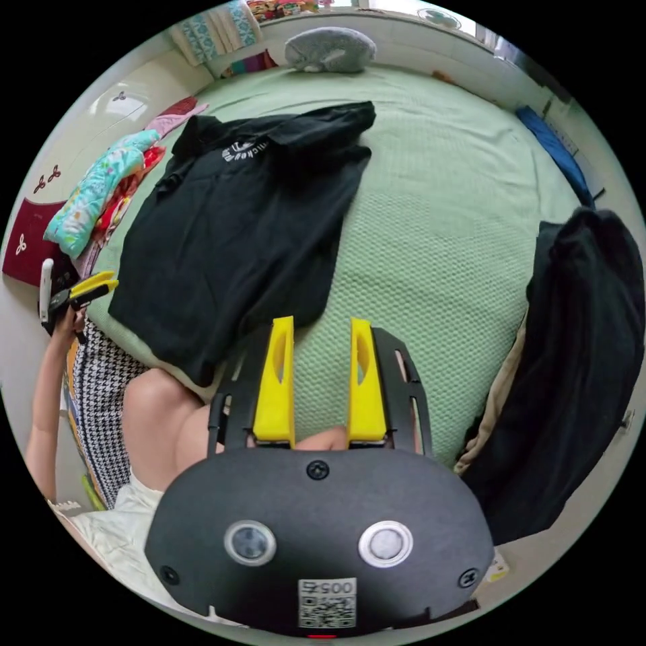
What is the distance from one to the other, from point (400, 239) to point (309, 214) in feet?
0.43

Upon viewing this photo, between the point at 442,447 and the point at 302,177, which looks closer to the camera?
the point at 442,447

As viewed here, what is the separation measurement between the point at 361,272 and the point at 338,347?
0.314 ft

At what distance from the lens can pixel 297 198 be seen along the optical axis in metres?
0.25

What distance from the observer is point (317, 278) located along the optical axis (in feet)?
0.75

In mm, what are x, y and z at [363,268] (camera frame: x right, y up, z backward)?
(48, 71, -223)

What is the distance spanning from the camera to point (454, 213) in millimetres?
212

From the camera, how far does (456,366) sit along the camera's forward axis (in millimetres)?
198

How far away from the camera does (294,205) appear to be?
9.88 inches

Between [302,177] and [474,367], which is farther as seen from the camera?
[302,177]

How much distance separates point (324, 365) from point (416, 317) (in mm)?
124

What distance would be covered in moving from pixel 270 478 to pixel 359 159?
38.8 centimetres

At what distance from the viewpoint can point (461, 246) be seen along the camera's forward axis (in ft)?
0.69

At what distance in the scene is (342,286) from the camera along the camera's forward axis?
22.5cm

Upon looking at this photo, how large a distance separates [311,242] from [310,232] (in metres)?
0.02

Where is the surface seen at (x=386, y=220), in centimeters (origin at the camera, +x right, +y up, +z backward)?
(8.5, 14.4, -22.5)

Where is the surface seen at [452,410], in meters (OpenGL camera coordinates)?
(0.167, -0.109, -0.197)

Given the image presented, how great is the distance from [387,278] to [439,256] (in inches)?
3.28

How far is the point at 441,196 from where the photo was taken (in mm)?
217

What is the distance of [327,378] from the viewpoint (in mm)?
214
